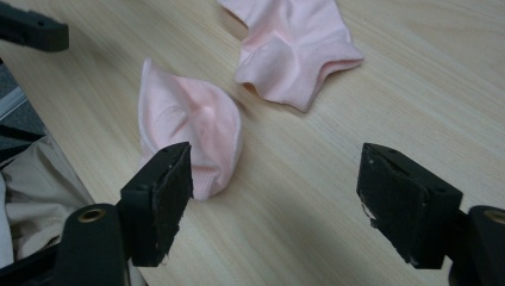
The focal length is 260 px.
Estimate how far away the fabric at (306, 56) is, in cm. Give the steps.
Real span ~ 8.5 cm
Edges: (241, 56), (361, 56)
Span in the image = 361 - 241 = 120 px
Distance from the camera = focal length * real span / span in the image = 260 * 8.5 / 120 = 18.4 cm
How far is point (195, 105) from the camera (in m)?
0.183
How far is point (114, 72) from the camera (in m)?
0.216
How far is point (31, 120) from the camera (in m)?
1.083
